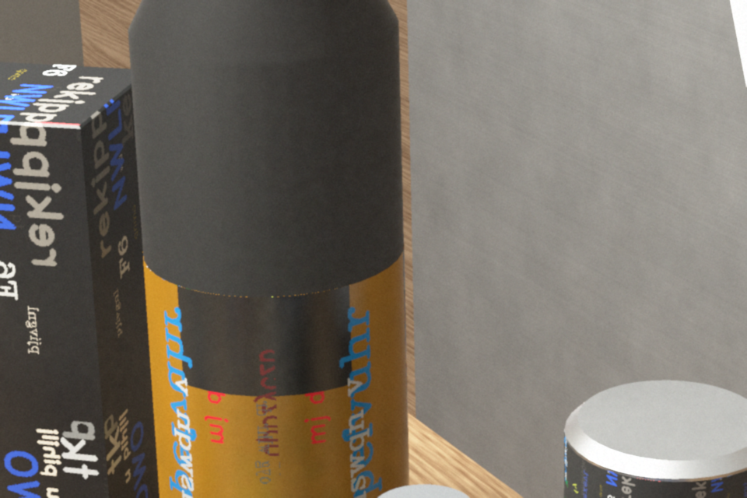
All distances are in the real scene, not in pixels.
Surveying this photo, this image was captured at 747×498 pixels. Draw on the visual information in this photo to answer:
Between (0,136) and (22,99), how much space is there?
26 mm

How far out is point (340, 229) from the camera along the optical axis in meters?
0.706

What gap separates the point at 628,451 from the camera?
0.671 m

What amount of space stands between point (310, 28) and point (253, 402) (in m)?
0.125

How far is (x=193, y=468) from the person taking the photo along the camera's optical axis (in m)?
0.740

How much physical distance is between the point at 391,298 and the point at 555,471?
1.047m

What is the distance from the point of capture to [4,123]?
2.458ft

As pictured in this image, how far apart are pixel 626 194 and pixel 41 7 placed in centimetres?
59.7

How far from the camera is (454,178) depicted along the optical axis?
181.0 cm

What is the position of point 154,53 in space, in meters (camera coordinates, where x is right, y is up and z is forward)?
(-0.069, 0.061, 0.692)

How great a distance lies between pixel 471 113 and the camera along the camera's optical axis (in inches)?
69.49

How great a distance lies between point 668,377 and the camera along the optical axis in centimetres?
158.9

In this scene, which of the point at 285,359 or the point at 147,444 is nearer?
the point at 285,359

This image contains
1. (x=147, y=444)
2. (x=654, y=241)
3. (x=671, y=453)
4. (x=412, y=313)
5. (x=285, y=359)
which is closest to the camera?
(x=671, y=453)

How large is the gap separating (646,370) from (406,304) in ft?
3.837

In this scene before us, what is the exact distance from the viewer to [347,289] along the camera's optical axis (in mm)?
714

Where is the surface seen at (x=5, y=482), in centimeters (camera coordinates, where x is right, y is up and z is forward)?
(-13.3, -8.5, 80.2)

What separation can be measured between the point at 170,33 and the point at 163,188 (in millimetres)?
52

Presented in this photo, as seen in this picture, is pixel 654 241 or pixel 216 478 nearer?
pixel 216 478

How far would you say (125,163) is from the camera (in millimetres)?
785

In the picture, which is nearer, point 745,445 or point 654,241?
point 745,445

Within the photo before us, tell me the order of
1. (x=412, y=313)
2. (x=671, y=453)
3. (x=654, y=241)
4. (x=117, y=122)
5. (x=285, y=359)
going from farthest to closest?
(x=412, y=313) > (x=654, y=241) > (x=117, y=122) > (x=285, y=359) > (x=671, y=453)

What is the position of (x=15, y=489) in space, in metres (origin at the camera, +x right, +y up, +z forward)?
(-0.130, -0.087, 0.802)
